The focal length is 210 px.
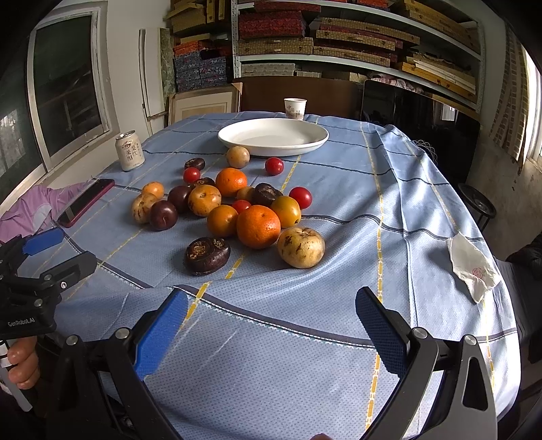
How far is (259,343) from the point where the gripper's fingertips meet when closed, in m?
0.05

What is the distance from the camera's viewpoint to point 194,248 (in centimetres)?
19.4

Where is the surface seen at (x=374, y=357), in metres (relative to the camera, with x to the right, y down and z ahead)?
(0.082, 0.103, 0.131)

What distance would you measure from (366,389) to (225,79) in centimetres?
184.0

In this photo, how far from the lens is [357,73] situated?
1.08m

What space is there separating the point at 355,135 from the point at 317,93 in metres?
0.91

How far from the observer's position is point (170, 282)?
0.588ft

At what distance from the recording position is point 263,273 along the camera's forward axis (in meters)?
0.19

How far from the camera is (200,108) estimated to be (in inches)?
53.34

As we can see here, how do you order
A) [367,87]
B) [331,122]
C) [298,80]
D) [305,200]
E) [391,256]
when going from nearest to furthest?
[391,256], [305,200], [331,122], [367,87], [298,80]

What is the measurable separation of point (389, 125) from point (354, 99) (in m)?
0.69

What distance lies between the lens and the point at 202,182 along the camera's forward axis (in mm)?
305

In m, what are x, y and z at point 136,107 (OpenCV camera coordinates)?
(-1.041, -0.945, 1.132)

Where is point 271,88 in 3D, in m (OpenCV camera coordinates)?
(-0.007, -1.011, 1.236)

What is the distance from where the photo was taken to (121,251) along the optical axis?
211mm

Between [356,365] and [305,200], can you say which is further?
[305,200]

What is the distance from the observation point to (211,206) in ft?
0.84

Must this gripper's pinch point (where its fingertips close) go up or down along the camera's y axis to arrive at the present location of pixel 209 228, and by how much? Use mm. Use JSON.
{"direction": "up", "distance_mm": 39}

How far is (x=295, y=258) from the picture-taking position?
0.19 meters

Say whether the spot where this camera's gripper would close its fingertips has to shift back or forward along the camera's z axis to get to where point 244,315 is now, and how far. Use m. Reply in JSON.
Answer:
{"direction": "forward", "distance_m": 0.029}

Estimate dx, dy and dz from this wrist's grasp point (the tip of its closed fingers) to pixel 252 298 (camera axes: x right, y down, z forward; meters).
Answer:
(-0.018, 0.021, 0.042)

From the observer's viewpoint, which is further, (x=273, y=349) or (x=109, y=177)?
(x=109, y=177)

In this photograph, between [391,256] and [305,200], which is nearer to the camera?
[391,256]

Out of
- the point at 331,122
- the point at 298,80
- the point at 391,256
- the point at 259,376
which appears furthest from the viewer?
the point at 298,80

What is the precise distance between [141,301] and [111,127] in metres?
1.60

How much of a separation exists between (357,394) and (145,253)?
255 mm

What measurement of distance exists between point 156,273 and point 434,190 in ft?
1.56
